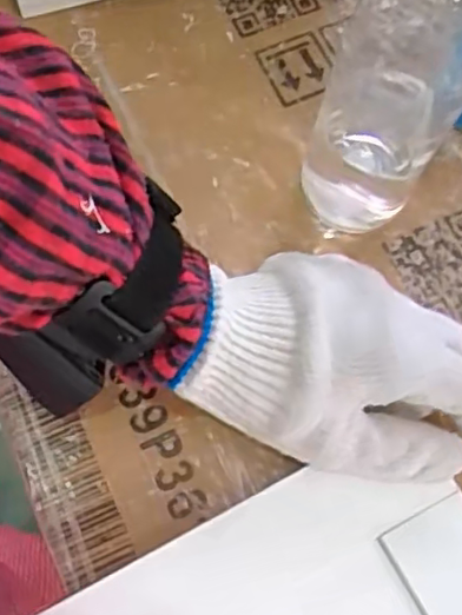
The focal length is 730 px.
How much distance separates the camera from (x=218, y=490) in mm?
326

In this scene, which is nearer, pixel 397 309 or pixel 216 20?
pixel 397 309

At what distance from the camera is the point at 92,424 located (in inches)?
13.05

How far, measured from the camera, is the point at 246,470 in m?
0.332

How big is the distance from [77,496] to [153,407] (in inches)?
2.08

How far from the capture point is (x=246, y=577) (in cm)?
30.3

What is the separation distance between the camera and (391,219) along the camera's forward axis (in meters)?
0.371

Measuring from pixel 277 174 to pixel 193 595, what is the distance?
0.208 metres

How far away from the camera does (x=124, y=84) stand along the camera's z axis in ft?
1.274

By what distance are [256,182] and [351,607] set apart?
0.675 ft

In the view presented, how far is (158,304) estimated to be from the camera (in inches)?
10.61

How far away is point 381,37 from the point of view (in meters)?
0.306

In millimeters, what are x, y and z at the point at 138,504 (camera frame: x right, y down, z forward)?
(-41, 88, 320)

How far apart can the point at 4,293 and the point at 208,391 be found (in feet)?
0.337

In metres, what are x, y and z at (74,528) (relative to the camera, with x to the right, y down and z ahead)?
(-0.069, 0.097, 0.316)

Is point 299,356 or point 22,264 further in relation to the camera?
point 299,356

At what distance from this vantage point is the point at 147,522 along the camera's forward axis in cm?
31.8

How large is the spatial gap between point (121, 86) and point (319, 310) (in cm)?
17.8

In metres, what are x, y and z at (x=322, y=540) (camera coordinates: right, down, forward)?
(0.038, 0.099, 0.311)

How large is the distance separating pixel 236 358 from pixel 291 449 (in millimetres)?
45

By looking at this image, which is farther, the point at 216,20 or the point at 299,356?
the point at 216,20

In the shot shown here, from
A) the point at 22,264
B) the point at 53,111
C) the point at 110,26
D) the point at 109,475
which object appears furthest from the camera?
the point at 110,26

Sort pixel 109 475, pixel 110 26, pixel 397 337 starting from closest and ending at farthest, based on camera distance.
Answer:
pixel 397 337, pixel 109 475, pixel 110 26
